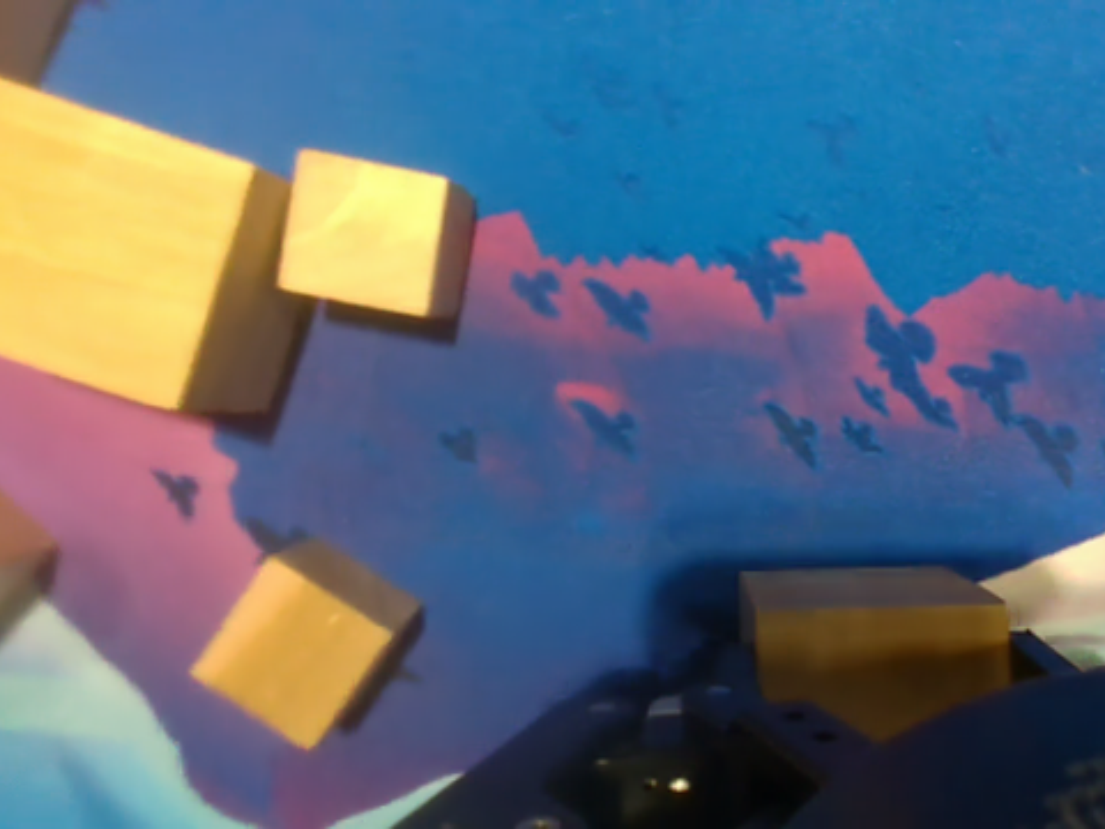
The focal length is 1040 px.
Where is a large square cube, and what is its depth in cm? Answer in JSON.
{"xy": [116, 226], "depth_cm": 19.0}
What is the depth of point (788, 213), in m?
0.242
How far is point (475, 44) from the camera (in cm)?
23.7
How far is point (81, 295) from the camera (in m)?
0.190
